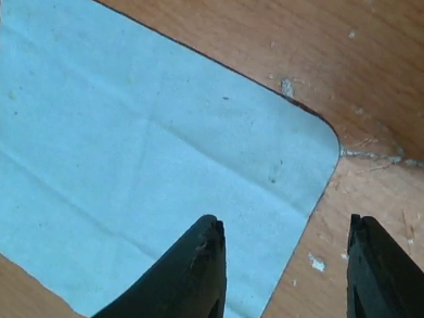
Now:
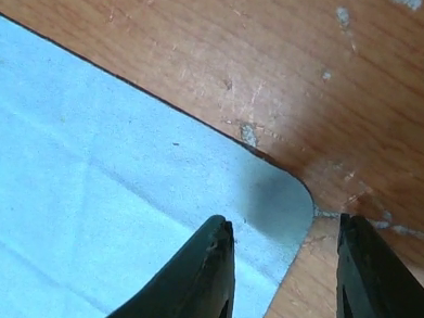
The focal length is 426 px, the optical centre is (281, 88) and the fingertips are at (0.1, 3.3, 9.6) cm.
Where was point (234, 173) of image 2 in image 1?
[274, 121]
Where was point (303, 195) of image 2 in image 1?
[331, 138]
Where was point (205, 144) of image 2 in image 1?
[250, 97]
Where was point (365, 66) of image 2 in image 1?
[383, 26]
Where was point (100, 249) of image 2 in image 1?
[153, 197]
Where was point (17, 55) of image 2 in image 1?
[95, 29]
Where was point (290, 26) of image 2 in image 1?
out of view
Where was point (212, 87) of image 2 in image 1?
[258, 48]
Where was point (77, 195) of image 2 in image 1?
[136, 149]
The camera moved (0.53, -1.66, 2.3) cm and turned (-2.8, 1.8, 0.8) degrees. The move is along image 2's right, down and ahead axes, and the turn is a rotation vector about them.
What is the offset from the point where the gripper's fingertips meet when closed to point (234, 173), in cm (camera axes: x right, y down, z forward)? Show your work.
In image 1: (274, 121)
Lens distortion: small
With the camera's turn undone = (274, 121) rotated by (2.8, -1.8, -0.8) degrees = (261, 100)
Parallax in y = 100 - 173 = -73 px
Pixels from centre = 100 - 88 = 12 px
Depth = (focal length · move down - pixels from centre · move ahead) / parallax = (426 · (-1.66) - 12 · 2.3) / (-73) = (-707.16 - 27.6) / (-73) = -734.76 / (-73) = 10.1 cm
Right of the camera = (x - centre x) · depth / focal length = (234 - 281) · 10.1 / 426 = -1.1 cm
Down from the camera = (y - centre y) · depth / focal length = (173 - 88) · 10.1 / 426 = 2.0 cm
From the fingertips = (right, down, depth) - fingertips = (-1.1, 2.0, 10.1) - (0.1, 3.3, 9.6) = (-1.2, -1.3, 0.5) cm
Between the fingers? maybe
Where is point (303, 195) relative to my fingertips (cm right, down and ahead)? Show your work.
In image 1: (331, 138)
Lens distortion: small
With the camera's turn undone = (331, 138) rotated by (2.8, -1.8, -0.8) degrees = (318, 116)
Parallax in y = 116 - 195 = -79 px
Pixels from centre = 116 - 88 = 28 px
Depth = (focal length · move down - pixels from centre · move ahead) / parallax = (426 · (-1.66) - 28 · 2.3) / (-79) = (-707.16 - 64.4) / (-79) = -771.56 / (-79) = 9.8 cm
Right of the camera = (x - centre x) · depth / focal length = (303 - 281) · 9.8 / 426 = 0.5 cm
Down from the camera = (y - centre y) · depth / focal length = (195 - 88) · 9.8 / 426 = 2.5 cm
From the fingertips = (right, down, depth) - fingertips = (0.5, 2.5, 9.8) - (0.1, 3.3, 9.6) = (0.4, -0.8, 0.2) cm
Between the fingers? maybe
